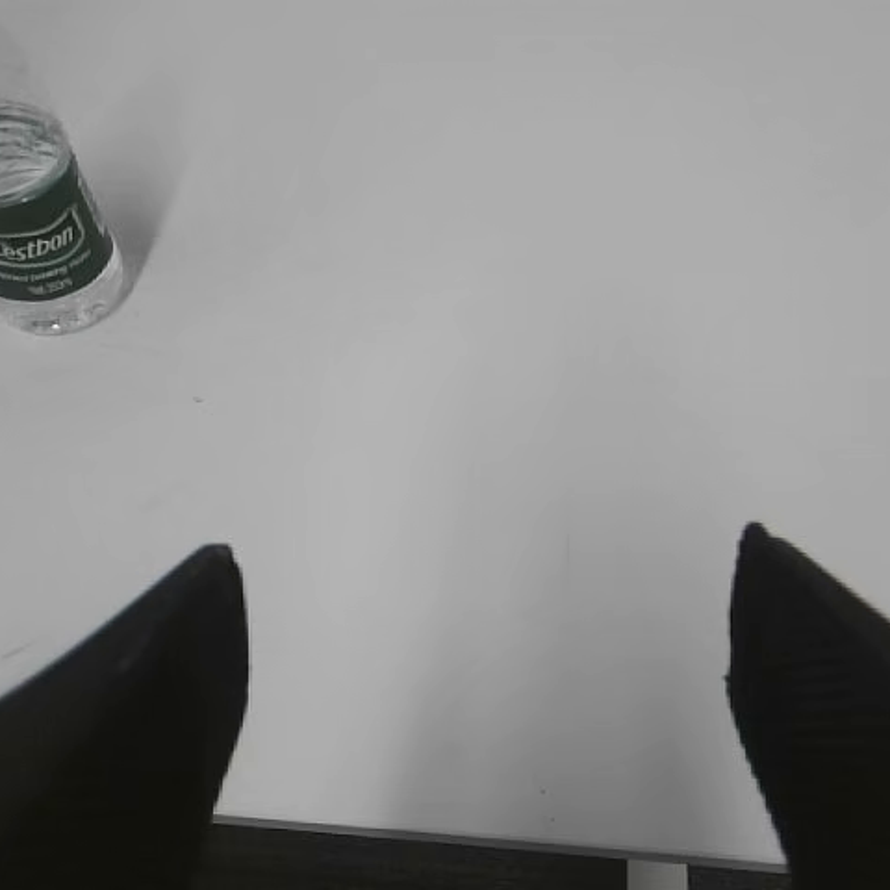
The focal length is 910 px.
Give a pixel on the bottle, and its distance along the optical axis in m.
[23, 223], 0.360 metres
